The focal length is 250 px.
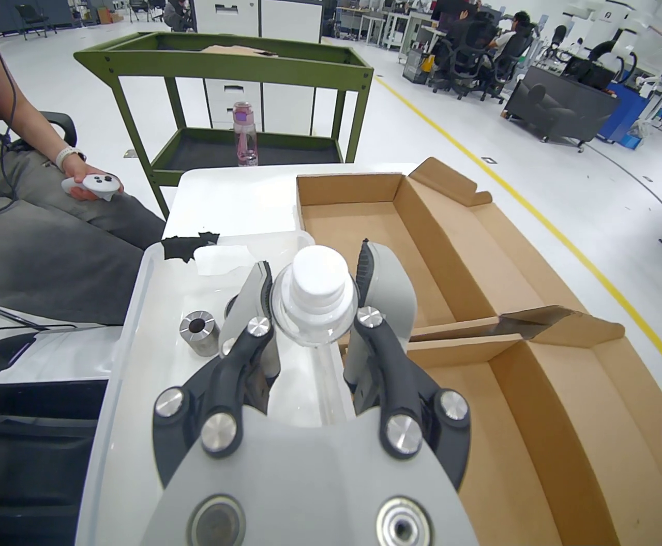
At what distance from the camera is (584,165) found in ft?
8.005

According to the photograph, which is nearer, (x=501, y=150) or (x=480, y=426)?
(x=480, y=426)

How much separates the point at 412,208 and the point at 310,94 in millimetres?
1730

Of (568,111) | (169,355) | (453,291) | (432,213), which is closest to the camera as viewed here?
(169,355)

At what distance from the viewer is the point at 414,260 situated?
1.402ft

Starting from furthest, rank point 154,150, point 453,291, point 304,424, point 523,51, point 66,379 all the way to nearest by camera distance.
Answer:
point 523,51 → point 154,150 → point 66,379 → point 453,291 → point 304,424

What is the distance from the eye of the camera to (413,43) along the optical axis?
12.972ft

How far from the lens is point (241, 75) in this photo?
586 mm

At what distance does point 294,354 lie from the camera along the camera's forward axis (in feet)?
1.045

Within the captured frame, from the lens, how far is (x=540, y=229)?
1.543 meters

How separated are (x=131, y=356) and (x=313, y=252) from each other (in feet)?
0.771

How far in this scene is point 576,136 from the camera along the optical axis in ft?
8.873

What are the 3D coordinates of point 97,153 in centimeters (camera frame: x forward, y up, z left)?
(169.4, 80.0, 162.8)

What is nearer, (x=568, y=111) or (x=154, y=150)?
(x=154, y=150)

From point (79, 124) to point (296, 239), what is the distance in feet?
9.365

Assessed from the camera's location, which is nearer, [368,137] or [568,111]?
[368,137]

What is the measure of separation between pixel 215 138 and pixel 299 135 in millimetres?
356

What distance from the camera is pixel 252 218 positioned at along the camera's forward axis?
1.569 ft

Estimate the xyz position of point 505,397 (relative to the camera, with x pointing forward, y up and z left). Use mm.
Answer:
(291, -166, -227)

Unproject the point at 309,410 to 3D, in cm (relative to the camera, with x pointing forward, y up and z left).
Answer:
(28.0, -16.9, 1.6)

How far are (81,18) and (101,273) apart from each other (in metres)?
7.742

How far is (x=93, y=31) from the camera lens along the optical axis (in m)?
4.070

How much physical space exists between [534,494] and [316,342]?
33.8 cm
